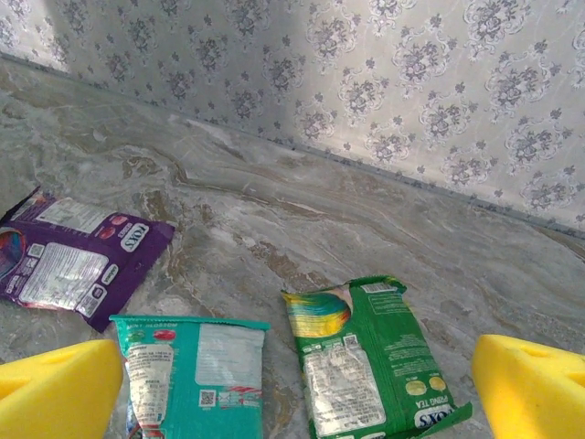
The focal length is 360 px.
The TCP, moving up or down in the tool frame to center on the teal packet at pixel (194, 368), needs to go 15.2 centimetres down.
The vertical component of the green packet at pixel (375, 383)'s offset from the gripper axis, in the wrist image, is 17.8 centimetres down.
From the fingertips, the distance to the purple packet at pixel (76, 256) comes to 32.8 centimetres.
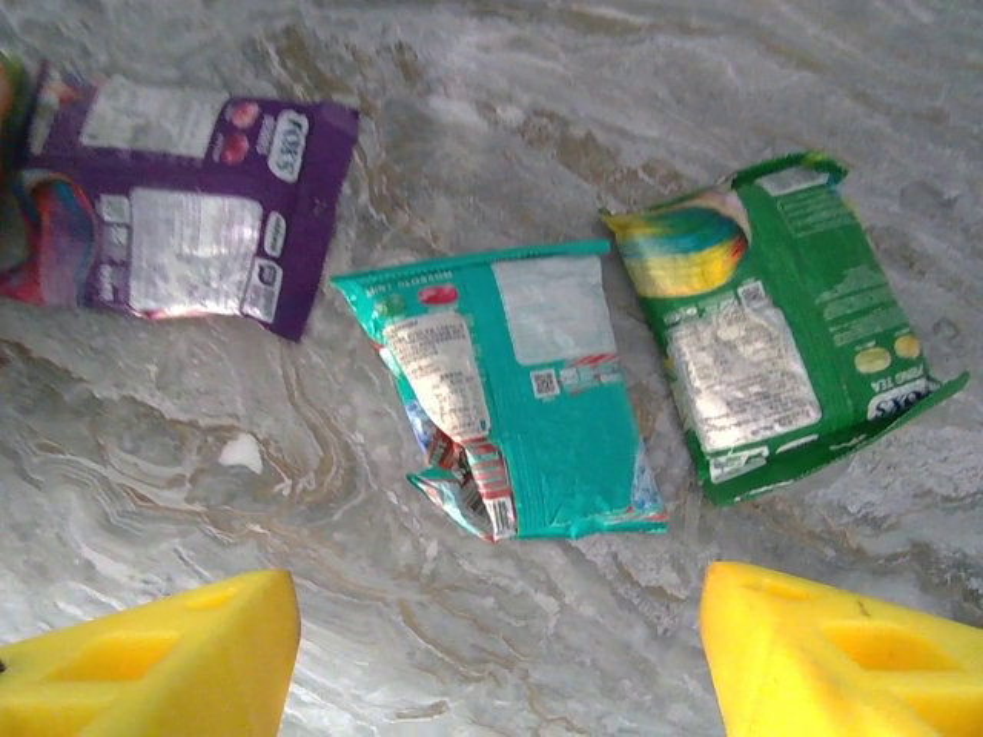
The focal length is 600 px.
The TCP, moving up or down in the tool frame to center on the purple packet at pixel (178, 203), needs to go 2.1 centimetres up.
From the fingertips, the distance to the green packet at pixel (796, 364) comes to 24.2 centimetres.
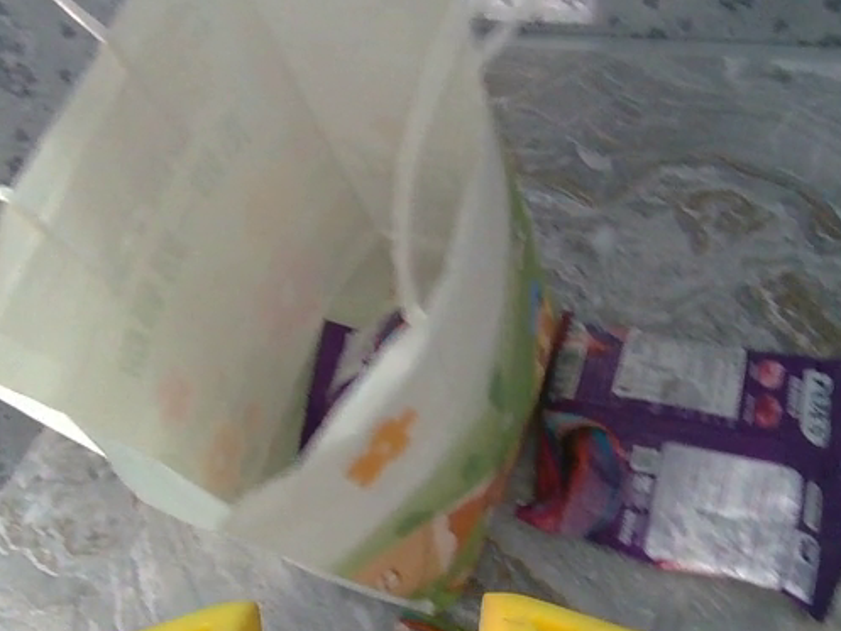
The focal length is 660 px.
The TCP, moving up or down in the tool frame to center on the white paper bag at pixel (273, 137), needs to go 4.1 centimetres up.
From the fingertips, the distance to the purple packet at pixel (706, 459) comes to 29.1 centimetres.
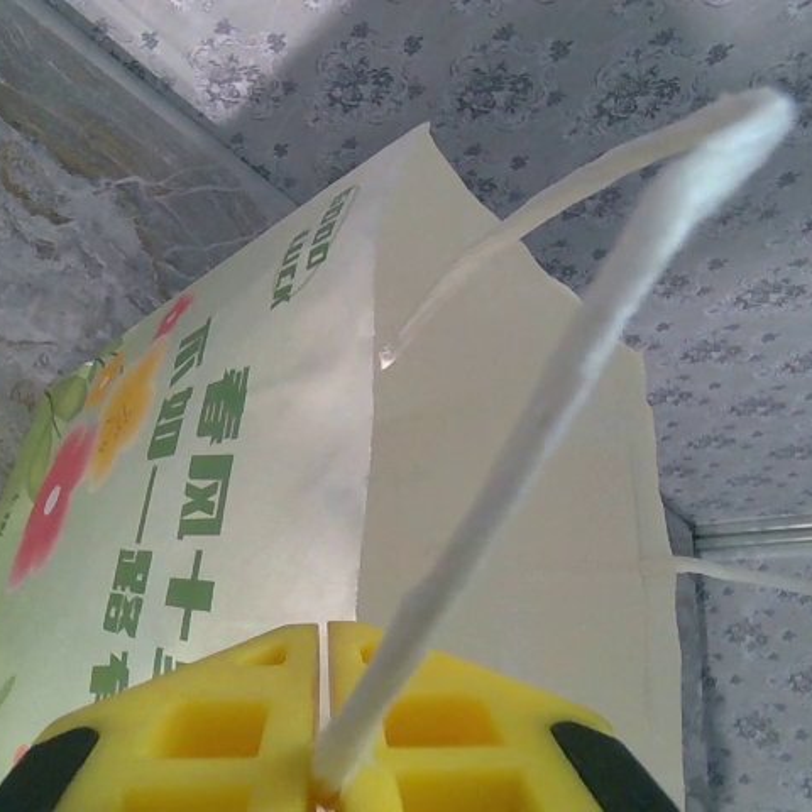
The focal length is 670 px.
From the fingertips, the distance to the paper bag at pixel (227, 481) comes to 6.0 centimetres.
